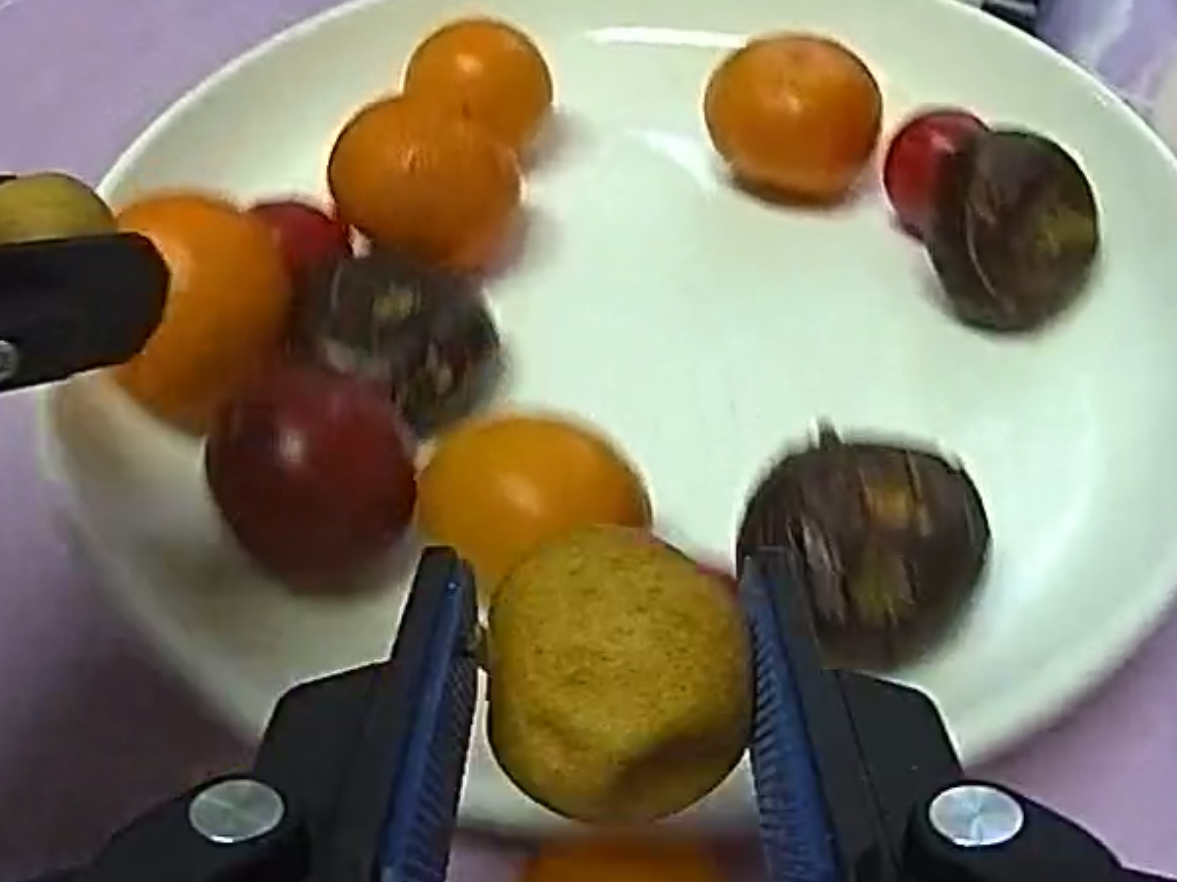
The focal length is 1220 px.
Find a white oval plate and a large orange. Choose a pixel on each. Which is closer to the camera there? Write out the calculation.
White oval plate: at (674, 310), depth ≈ 27.5 cm
Large orange: at (225, 274), depth ≈ 22.7 cm
Compare the depths: 22.7 < 27.5
Answer: large orange
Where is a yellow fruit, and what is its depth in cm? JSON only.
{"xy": [619, 664], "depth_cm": 10.5}
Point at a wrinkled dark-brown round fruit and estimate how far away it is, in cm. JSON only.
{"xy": [880, 522], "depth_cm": 19.5}
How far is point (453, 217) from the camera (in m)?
0.262
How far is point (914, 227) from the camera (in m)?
0.281
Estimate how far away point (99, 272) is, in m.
0.147
